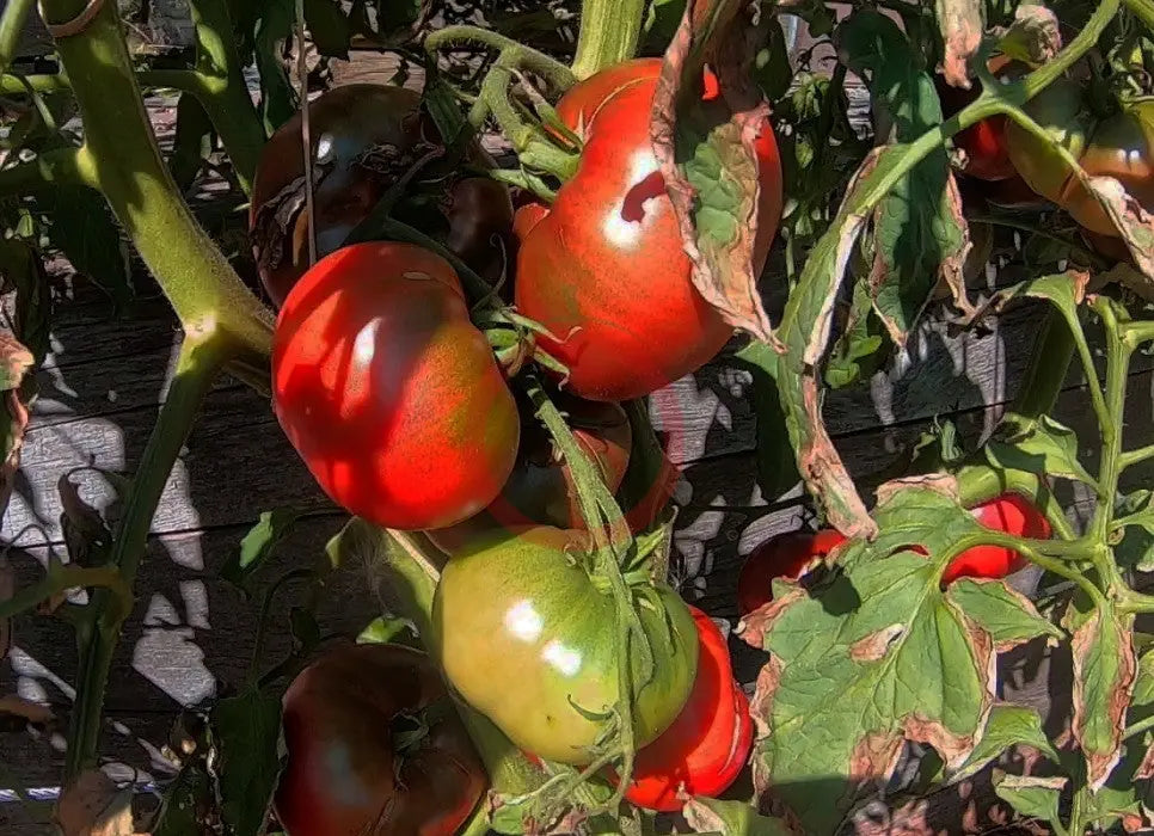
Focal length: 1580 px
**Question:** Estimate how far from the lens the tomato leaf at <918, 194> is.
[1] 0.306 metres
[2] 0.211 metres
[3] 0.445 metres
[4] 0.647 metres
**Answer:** [3]

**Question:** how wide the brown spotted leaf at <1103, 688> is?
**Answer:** 0.018 metres

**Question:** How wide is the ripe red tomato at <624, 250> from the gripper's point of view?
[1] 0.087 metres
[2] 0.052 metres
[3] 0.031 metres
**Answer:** [1]

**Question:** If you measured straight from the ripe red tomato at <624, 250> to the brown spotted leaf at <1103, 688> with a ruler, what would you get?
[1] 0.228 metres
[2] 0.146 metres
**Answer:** [1]

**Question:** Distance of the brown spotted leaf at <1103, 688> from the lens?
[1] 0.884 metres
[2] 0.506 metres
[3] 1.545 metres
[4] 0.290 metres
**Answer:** [2]

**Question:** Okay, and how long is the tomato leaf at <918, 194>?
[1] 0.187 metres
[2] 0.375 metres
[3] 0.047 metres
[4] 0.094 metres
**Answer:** [4]

